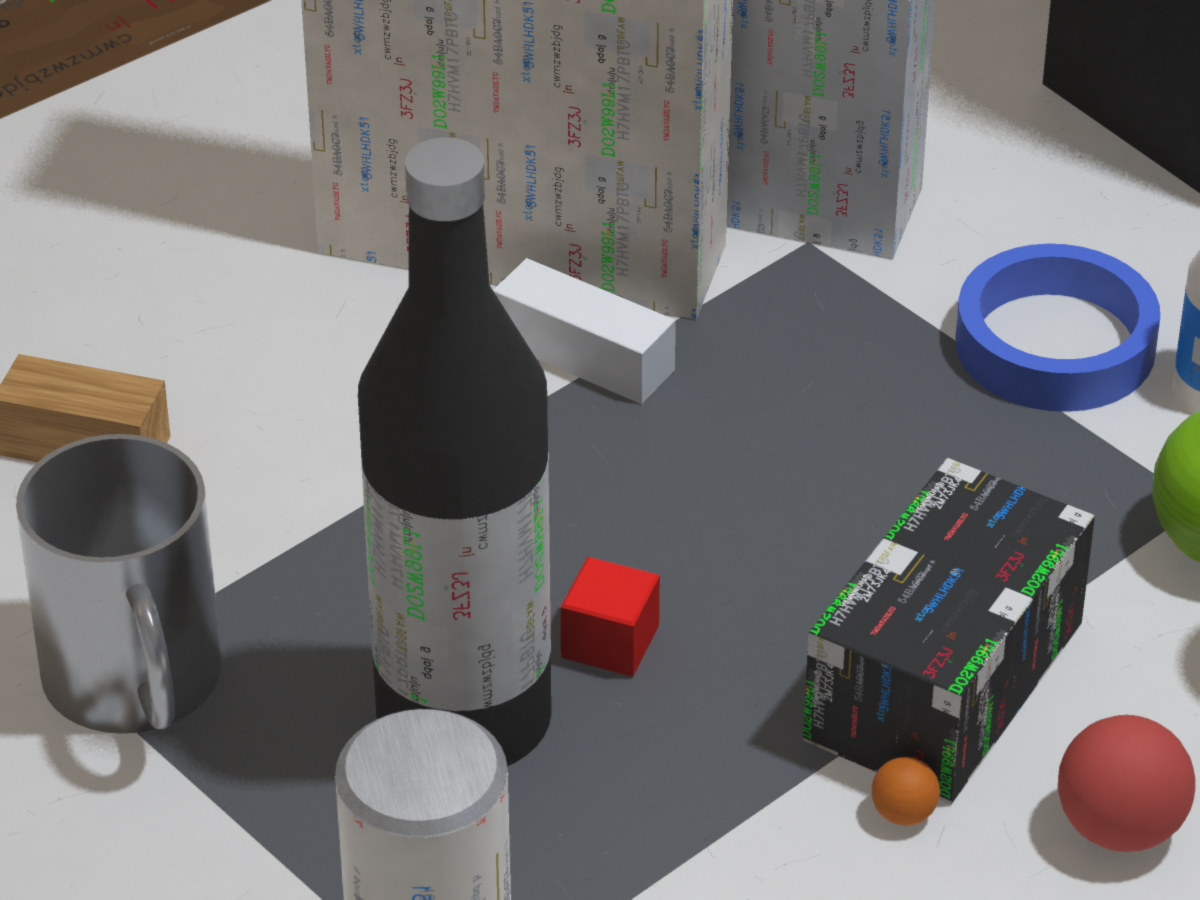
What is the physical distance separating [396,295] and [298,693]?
0.893 feet

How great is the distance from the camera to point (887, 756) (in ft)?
5.208

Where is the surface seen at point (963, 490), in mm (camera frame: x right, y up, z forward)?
(158, -18, 1630)

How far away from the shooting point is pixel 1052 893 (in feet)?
5.080

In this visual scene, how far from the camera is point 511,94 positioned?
5.763 feet

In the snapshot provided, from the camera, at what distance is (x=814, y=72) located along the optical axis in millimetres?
1792

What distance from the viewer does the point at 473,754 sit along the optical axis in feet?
4.723

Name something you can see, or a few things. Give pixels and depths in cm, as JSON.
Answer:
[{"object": "block", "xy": [589, 330], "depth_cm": 176.3}, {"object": "mug", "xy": [124, 609], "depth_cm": 156.6}]

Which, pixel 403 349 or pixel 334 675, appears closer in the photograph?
pixel 403 349

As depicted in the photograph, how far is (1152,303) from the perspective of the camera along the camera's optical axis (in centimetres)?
179.1

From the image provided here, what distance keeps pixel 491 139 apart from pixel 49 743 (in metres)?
0.370

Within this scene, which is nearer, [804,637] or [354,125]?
[804,637]

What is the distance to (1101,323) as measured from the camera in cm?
181.7

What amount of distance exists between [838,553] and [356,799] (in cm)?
35.1

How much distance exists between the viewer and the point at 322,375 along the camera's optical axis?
5.870 feet

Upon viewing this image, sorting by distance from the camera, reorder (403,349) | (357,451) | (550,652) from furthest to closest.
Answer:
(357,451) > (550,652) > (403,349)

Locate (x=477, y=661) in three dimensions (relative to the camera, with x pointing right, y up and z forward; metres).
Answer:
(-0.051, -0.088, 1.552)

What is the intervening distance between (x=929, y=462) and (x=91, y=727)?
41.0cm
